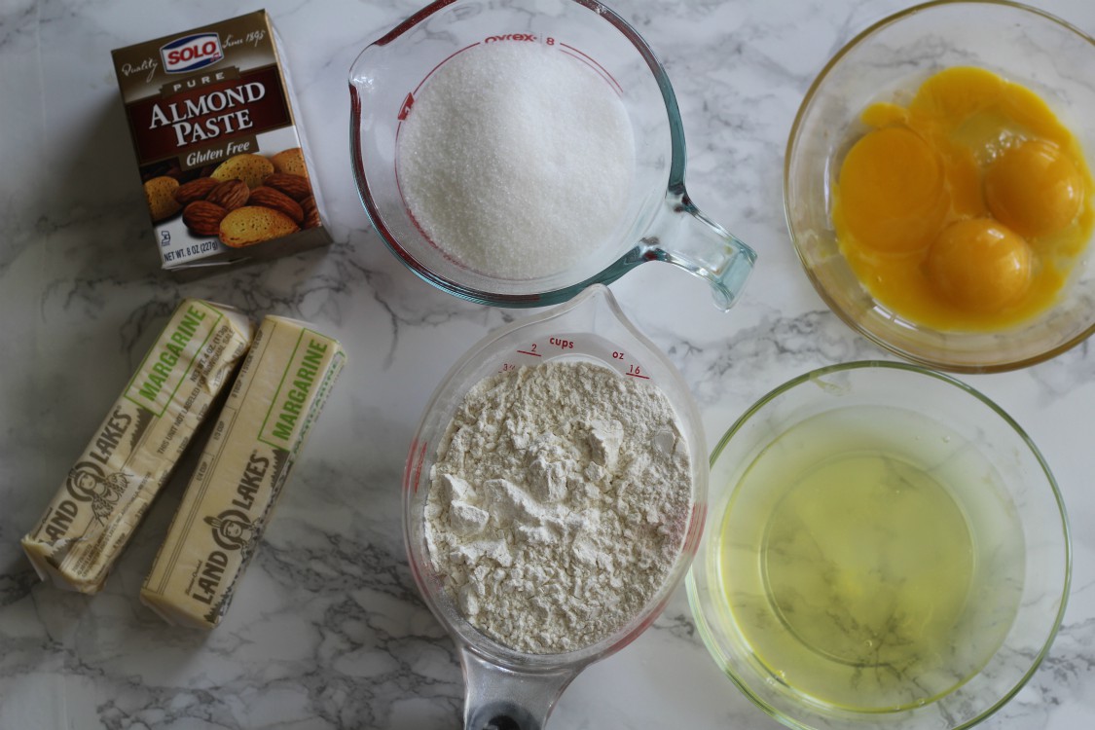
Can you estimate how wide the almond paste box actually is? 5.7 cm
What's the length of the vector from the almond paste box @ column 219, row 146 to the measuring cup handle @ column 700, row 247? 17.4 cm
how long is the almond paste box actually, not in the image 8.3 cm
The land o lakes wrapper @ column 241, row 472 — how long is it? 11.6 cm
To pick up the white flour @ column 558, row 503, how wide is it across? 9.8 cm
